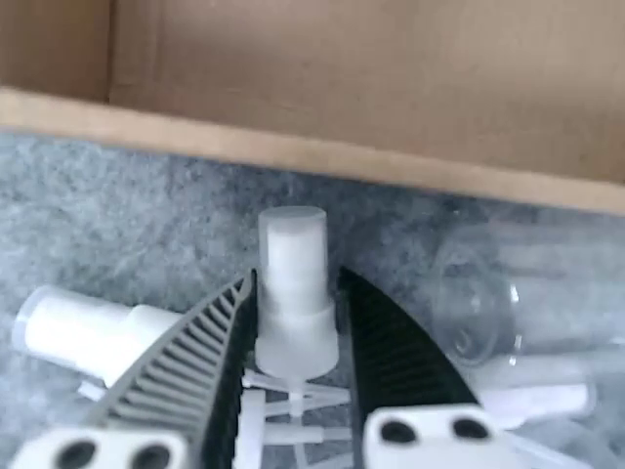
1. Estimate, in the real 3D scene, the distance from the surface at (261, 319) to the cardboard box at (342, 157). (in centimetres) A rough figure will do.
6
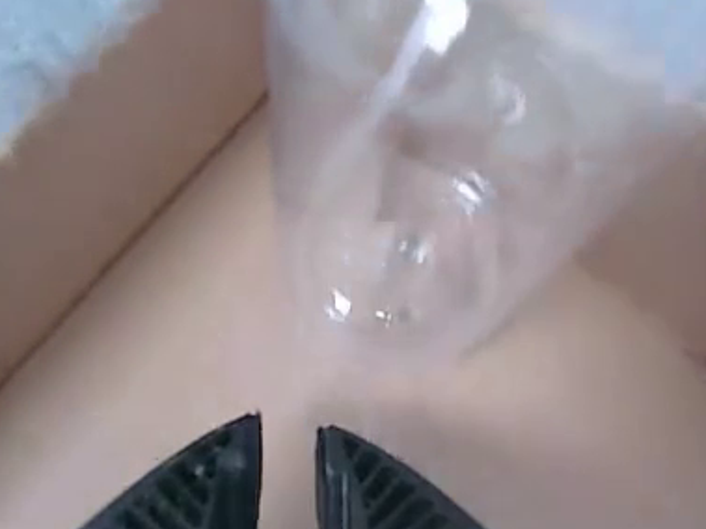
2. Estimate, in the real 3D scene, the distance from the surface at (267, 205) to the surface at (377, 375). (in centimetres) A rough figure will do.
4
